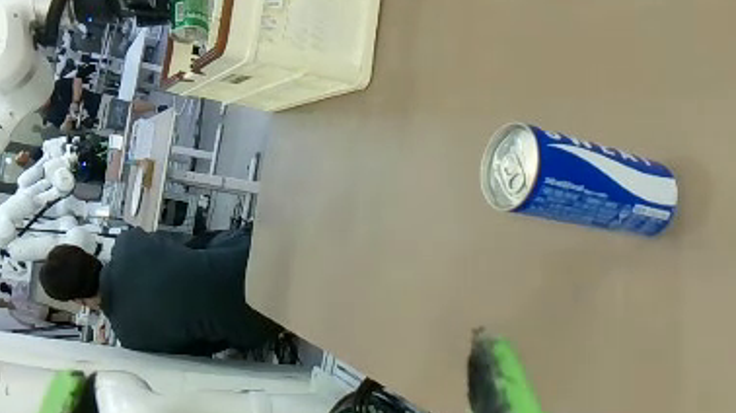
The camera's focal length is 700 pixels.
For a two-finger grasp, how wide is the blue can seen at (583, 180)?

5.0 cm

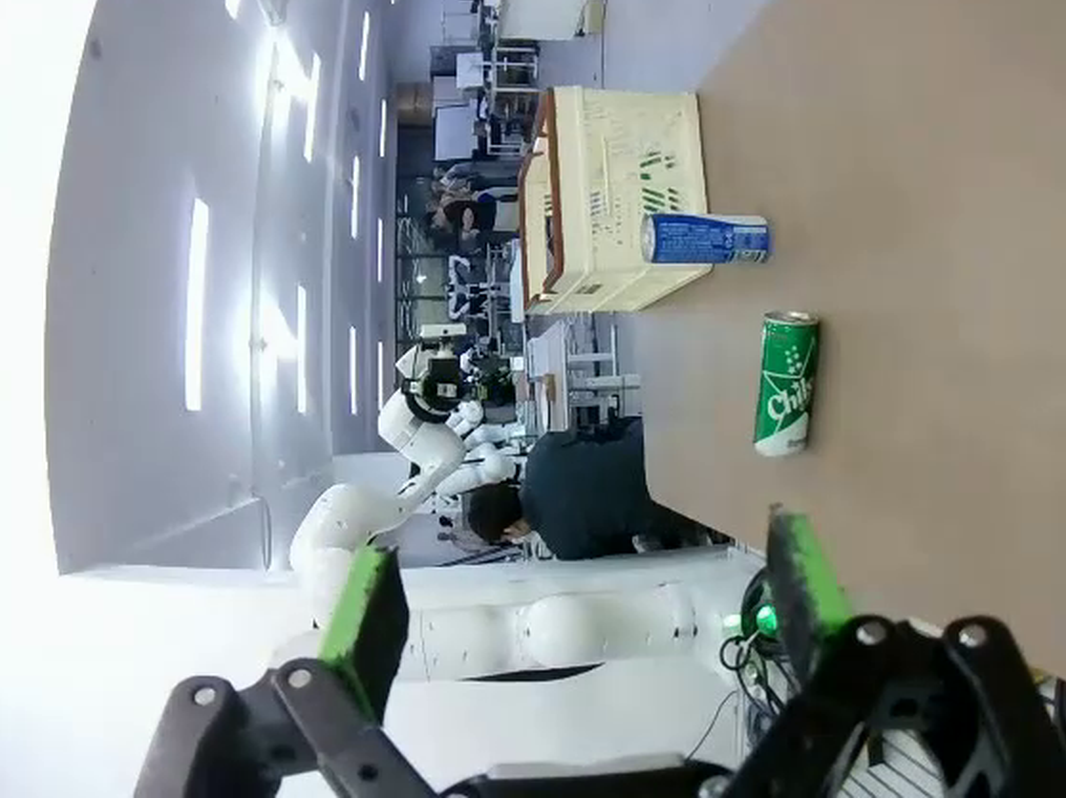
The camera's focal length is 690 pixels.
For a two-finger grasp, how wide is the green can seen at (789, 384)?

5.3 cm

